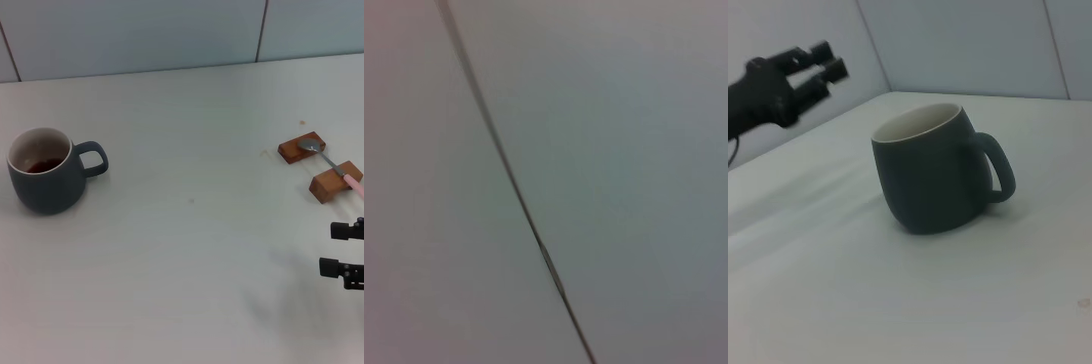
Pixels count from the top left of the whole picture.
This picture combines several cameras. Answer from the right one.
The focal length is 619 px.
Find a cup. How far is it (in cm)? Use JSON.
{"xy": [933, 171], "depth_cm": 50.1}
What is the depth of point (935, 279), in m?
0.458
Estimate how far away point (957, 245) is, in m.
0.494
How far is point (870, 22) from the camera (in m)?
0.980
